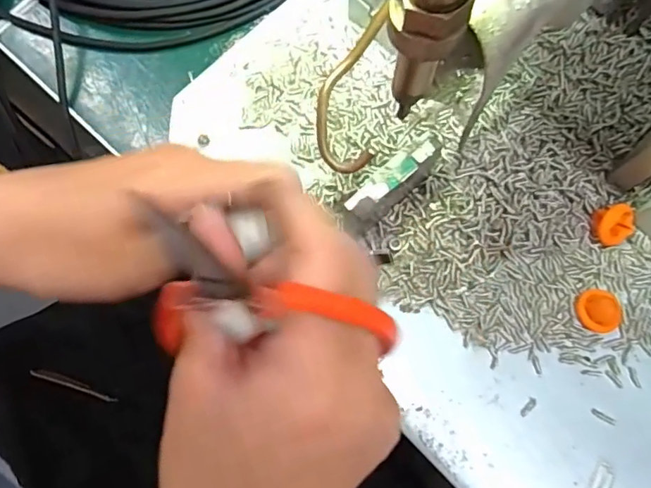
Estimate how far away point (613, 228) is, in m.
0.241
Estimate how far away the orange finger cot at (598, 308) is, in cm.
23.9
